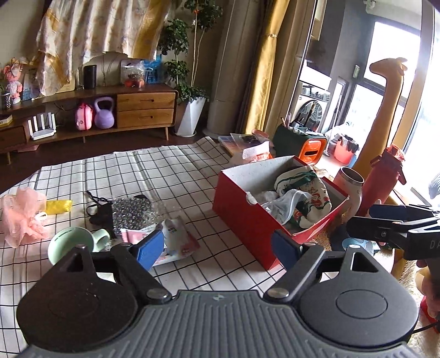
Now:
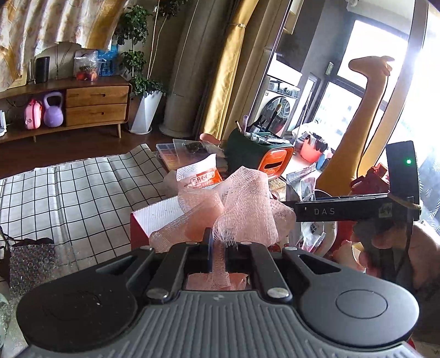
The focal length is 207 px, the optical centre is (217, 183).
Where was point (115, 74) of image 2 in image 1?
[160, 82]
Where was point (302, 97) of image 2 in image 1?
[332, 100]
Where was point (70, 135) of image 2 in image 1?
[119, 136]
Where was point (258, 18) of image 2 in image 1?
[287, 28]
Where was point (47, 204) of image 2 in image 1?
[134, 176]
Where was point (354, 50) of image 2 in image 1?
[378, 52]
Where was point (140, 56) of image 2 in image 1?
[183, 65]
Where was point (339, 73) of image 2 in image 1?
[365, 76]
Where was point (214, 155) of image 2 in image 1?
[267, 142]
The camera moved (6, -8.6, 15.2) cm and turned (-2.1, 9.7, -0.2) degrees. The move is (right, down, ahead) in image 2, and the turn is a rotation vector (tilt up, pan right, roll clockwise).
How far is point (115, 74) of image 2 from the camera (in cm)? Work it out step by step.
Same point in image 1: (160, 82)
Lens distortion: too large to triangulate
Depth: about 146.3 cm
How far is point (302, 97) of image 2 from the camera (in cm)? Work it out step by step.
Same point in image 1: (332, 100)
Lens distortion: too large to triangulate
Depth: about 237.9 cm
